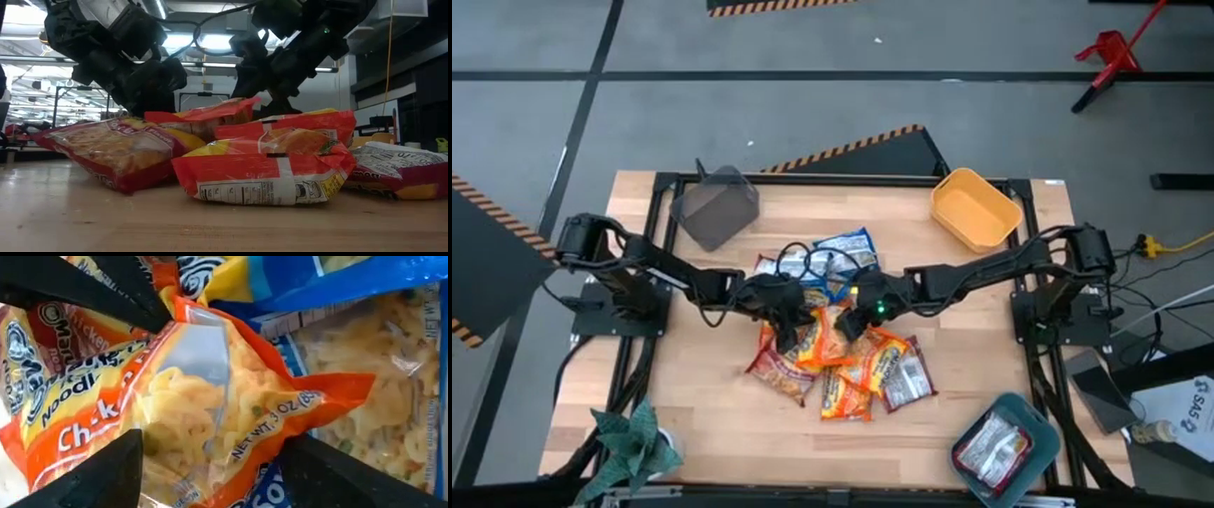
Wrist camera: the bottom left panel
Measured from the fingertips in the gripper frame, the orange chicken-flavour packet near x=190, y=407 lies 0.7 centimetres left, 1.6 centimetres up and 0.5 centimetres back.
